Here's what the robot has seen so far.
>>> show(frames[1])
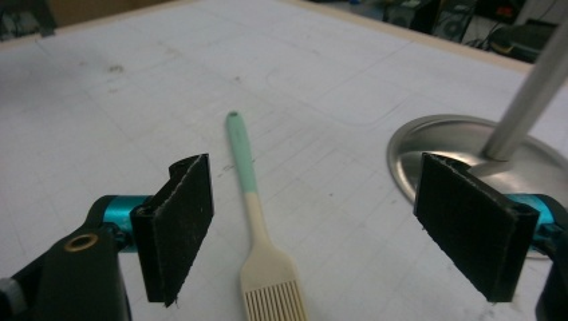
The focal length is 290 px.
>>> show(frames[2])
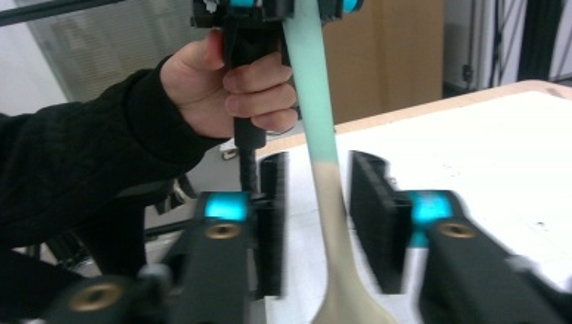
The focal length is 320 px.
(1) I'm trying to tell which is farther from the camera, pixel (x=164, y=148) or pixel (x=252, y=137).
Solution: Pixel (x=164, y=148).
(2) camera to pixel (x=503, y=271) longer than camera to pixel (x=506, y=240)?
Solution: No.
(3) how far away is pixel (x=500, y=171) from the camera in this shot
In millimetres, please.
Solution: 373 mm.
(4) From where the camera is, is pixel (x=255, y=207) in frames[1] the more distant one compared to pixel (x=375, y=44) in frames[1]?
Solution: No.
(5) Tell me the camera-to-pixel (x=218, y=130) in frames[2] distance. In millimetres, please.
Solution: 269 mm.
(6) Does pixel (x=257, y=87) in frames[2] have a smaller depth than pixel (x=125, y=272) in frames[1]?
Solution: No.
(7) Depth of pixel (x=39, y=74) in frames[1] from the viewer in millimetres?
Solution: 350 mm.
